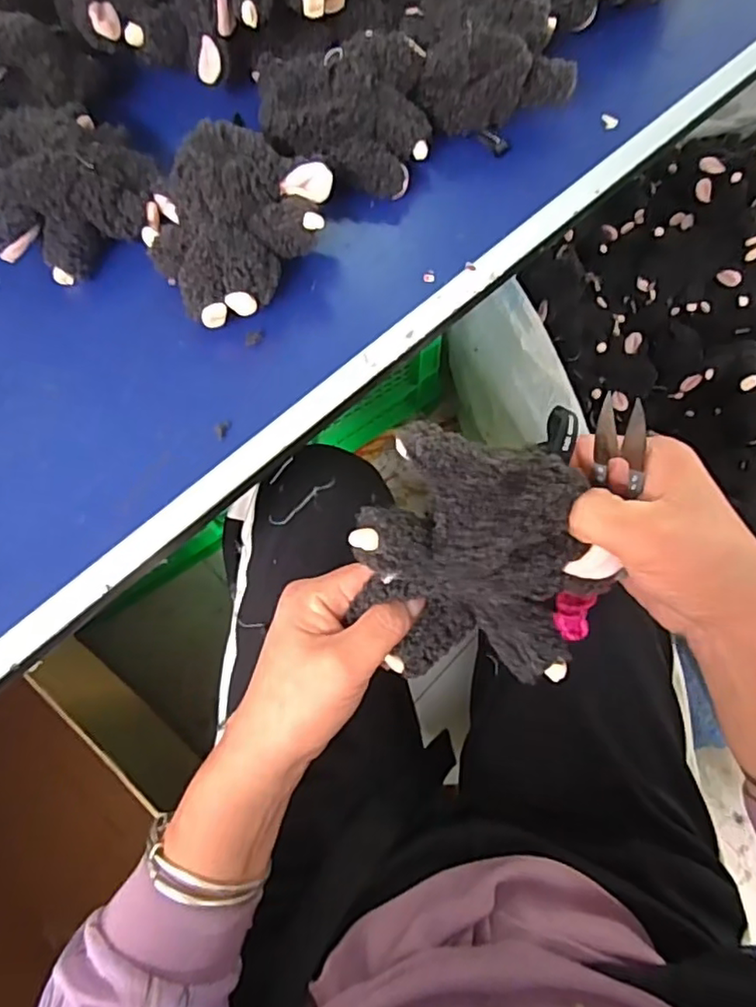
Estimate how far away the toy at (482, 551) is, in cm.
31.0
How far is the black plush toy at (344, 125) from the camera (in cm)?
44.5
